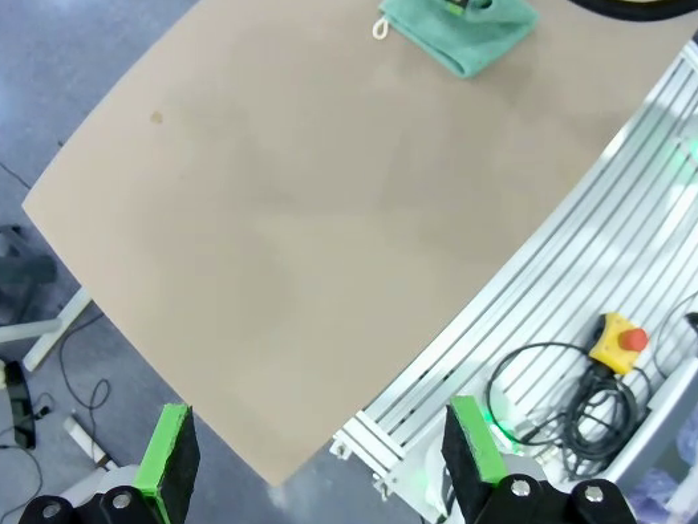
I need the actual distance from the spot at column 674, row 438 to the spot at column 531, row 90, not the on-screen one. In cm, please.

around 63.0 cm

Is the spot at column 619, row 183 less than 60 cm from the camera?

no

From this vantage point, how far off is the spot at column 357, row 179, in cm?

around 63.3 cm

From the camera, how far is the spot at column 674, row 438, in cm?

around 66.9 cm

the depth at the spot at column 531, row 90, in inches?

around 24.7 in

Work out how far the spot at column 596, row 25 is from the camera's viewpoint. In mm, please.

around 628 mm

